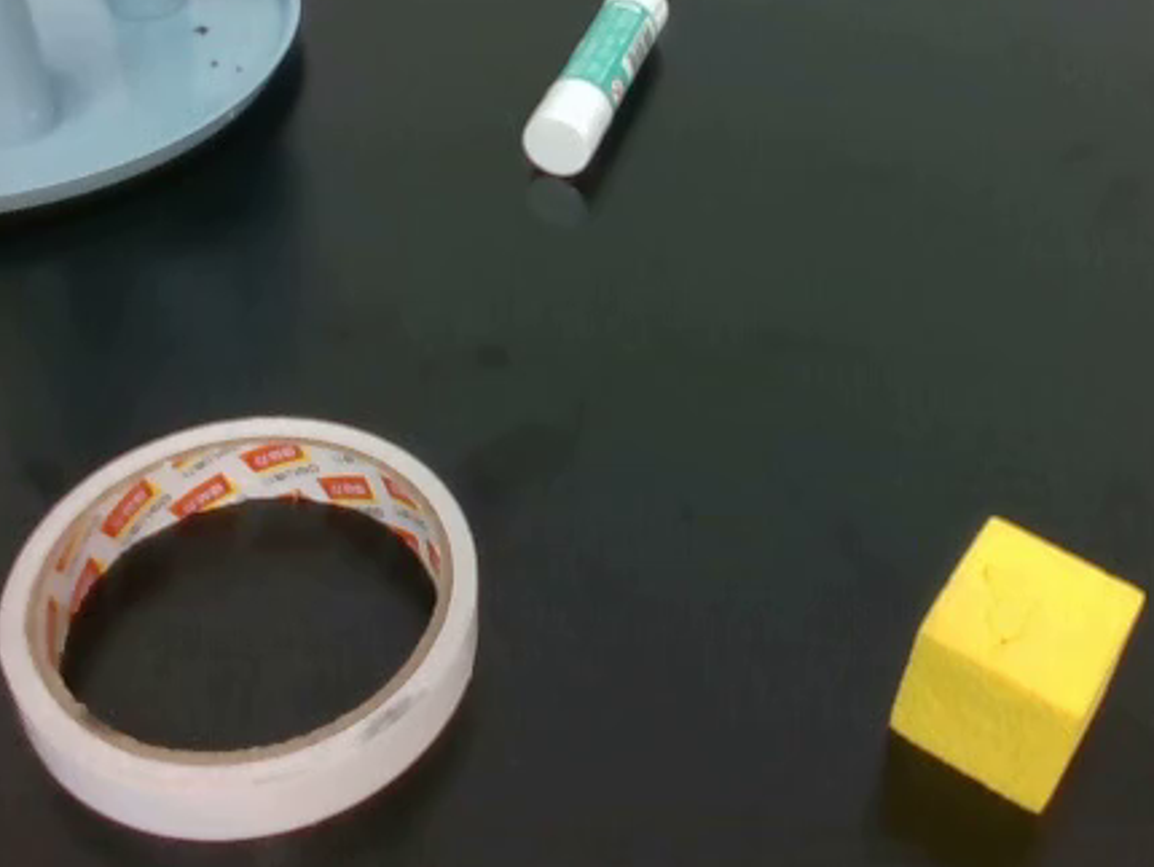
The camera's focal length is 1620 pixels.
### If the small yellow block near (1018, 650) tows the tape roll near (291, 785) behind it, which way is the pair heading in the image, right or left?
Right

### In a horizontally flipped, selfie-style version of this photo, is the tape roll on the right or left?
Right

